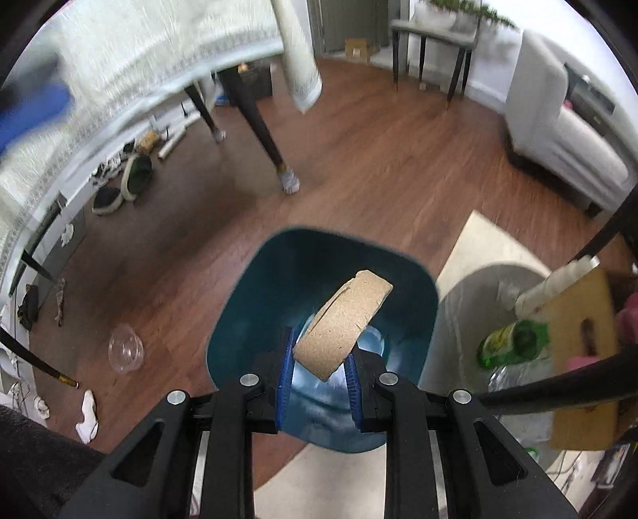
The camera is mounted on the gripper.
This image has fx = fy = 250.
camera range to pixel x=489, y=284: 15.3 inches
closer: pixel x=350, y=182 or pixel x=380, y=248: pixel x=380, y=248
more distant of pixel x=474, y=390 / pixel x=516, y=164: pixel x=516, y=164
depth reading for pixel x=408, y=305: 12.8 inches
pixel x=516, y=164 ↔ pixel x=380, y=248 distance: 39.4 inches
